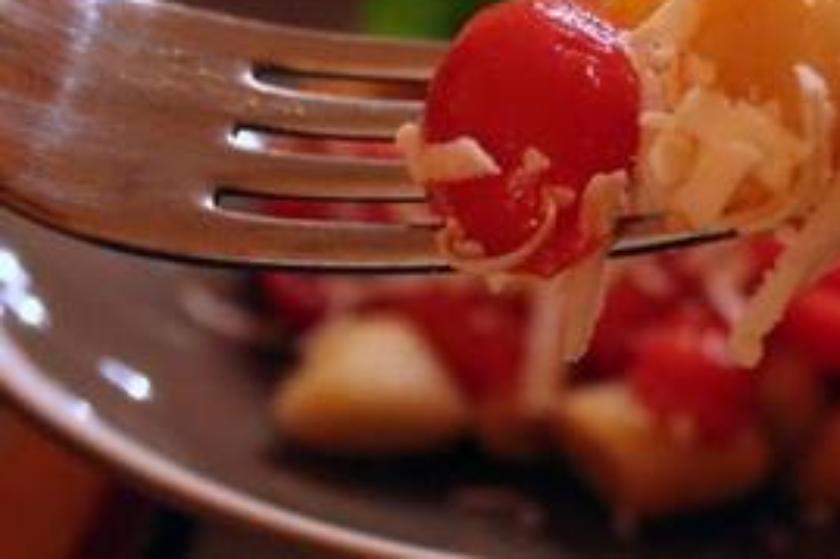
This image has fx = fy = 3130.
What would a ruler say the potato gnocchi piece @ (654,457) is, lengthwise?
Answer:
It measures roughly 2.5 centimeters.
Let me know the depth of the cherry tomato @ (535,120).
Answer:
29.9 centimeters, roughly.
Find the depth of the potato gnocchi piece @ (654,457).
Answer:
The depth is 36.8 centimeters.
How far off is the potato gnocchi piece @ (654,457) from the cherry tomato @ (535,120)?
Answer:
~8.1 centimeters
